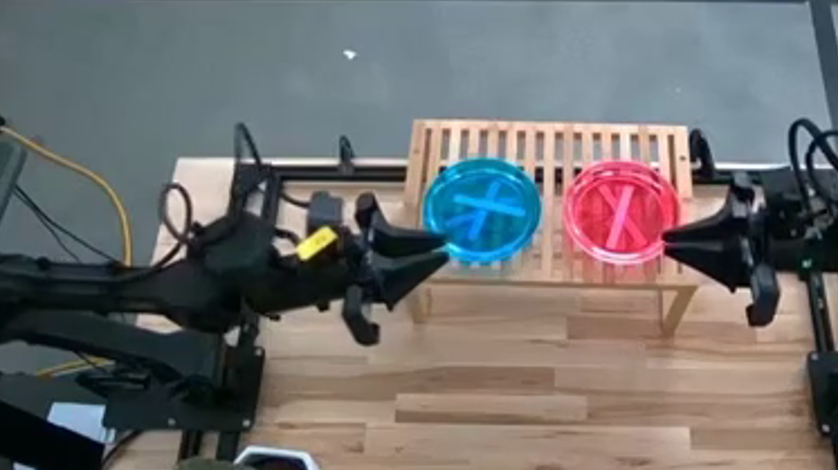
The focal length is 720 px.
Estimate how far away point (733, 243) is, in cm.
68.5
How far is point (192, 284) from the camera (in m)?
0.728
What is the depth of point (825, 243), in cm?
68.8
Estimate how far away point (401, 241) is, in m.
0.737
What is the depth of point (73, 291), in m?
0.698
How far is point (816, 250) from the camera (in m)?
0.689
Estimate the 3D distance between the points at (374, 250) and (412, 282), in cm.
6.1
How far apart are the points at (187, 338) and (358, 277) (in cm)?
33.9
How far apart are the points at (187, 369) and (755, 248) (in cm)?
68.1
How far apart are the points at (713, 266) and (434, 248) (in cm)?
28.3
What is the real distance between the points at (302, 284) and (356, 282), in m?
0.074
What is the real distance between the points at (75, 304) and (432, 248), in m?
0.359
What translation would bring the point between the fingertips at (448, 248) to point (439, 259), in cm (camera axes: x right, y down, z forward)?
-0.7, 1.2, -1.5
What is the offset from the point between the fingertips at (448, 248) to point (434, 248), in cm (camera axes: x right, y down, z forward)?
-1.5, -0.1, 1.5
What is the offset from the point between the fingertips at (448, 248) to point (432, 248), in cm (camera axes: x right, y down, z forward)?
-1.8, -0.1, 1.5
